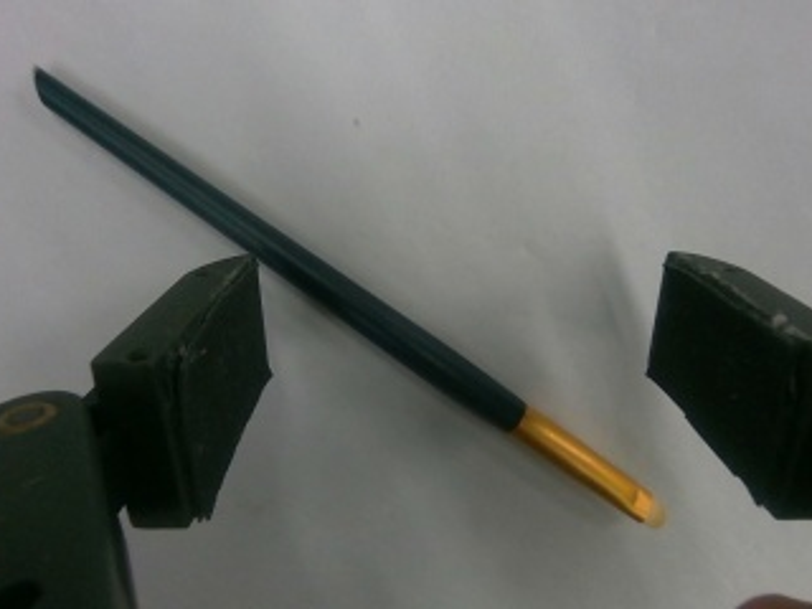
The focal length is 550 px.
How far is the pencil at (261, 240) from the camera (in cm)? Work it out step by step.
Real size ~ 15.3 cm
Opposite edges: (36, 84), (661, 518)
Size in the image = sqrt((661 - 36)**2 + (518 - 84)**2) = 761 px
Depth = focal length * real size / size in the image = 550 * 15.3 / 761 = 11.1 cm
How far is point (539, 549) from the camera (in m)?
0.12
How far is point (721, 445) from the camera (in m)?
0.08
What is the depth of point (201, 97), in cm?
10.3
